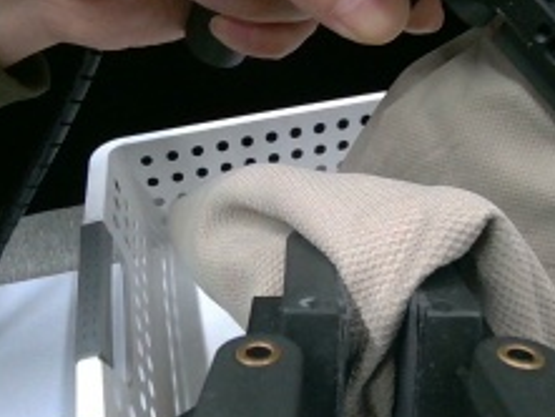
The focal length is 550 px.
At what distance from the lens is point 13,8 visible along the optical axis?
0.180m

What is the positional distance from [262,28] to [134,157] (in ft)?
0.557

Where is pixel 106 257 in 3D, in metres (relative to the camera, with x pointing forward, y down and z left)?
(0.261, 0.023, 0.080)

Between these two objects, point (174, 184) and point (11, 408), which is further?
point (174, 184)

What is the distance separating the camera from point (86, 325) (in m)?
0.228

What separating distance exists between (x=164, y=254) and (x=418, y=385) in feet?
0.974

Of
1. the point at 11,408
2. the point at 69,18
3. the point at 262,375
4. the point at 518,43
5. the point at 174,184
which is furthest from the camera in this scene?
the point at 174,184

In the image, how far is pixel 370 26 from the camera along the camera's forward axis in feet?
0.426

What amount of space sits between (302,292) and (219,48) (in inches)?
5.28

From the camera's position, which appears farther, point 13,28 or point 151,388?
point 151,388

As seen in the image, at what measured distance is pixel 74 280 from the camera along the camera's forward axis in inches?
14.03

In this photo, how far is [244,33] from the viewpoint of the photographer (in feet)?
0.577

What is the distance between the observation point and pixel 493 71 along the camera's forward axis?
123 millimetres

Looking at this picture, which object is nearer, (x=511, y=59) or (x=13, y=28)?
(x=511, y=59)

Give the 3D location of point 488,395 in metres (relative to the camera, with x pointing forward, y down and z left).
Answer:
(0.058, 0.021, -0.023)

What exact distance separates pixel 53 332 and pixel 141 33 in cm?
21.4

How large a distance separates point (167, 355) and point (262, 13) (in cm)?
20.5

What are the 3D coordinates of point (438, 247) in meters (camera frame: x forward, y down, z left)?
(0.076, 0.006, -0.023)

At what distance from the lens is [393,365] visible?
3.16 inches

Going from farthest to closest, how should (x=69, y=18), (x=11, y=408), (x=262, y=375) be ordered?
(x=11, y=408) > (x=69, y=18) > (x=262, y=375)

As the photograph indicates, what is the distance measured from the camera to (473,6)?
10.9 centimetres

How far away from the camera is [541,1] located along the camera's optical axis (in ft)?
0.351

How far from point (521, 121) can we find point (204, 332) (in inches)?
9.47
